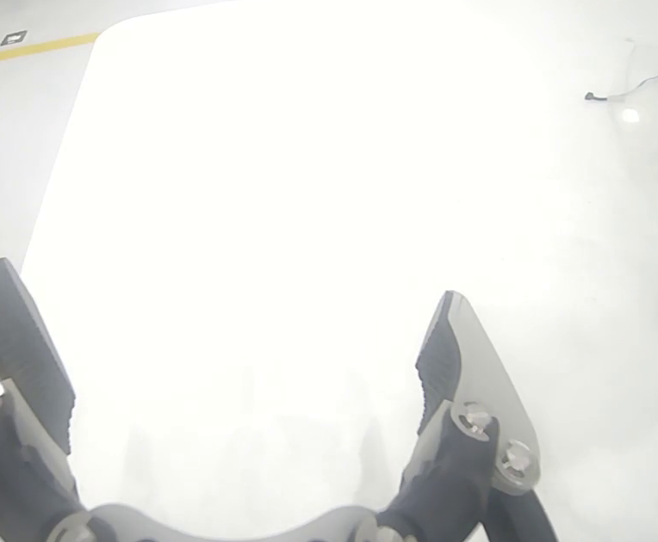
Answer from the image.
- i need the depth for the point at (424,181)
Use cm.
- 30.3 centimetres
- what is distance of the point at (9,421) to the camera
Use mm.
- 65 millimetres
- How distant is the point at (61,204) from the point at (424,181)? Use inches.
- 10.5 inches
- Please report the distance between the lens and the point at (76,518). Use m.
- 0.054 metres
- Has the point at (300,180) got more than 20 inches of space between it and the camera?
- no
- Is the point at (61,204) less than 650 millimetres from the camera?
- yes
